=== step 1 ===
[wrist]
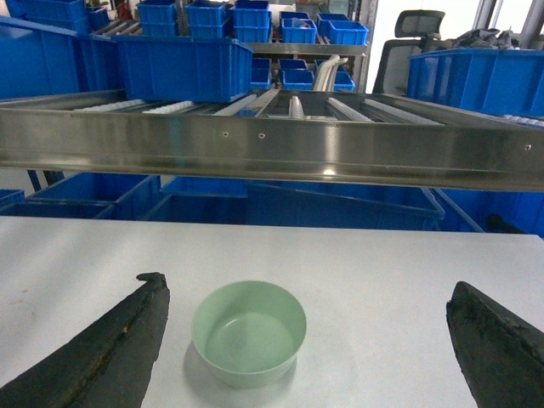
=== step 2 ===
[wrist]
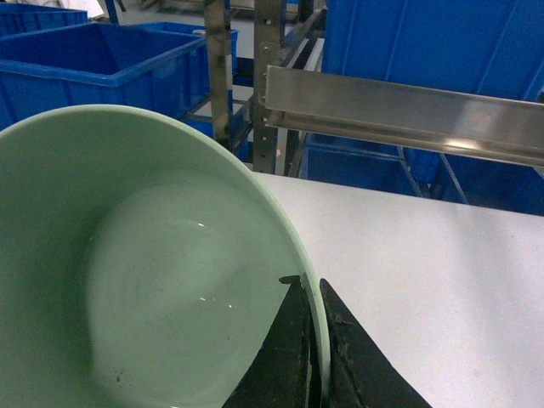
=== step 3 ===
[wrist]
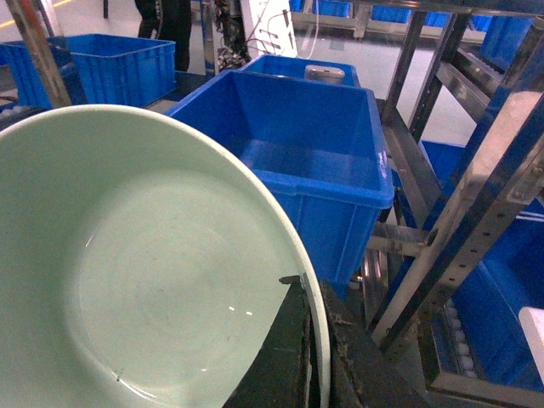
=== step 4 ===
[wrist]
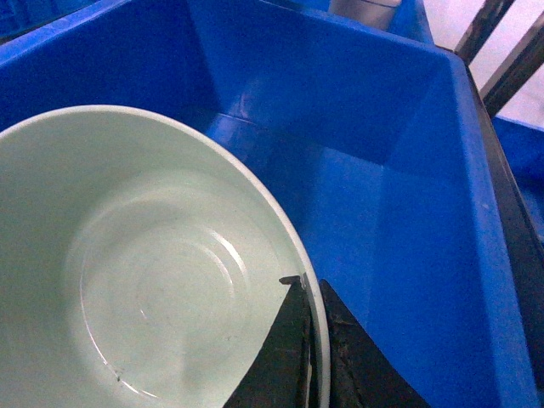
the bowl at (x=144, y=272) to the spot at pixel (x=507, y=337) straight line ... 7 inches
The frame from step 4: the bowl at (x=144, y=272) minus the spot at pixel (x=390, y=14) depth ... -20 inches
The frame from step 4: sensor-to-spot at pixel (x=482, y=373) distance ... 6 inches
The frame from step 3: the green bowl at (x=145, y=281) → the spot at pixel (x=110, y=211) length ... 1 inch
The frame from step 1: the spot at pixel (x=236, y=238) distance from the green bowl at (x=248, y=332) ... 8 inches
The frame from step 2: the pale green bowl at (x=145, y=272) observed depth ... 5 inches
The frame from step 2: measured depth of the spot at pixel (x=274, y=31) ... 24 inches
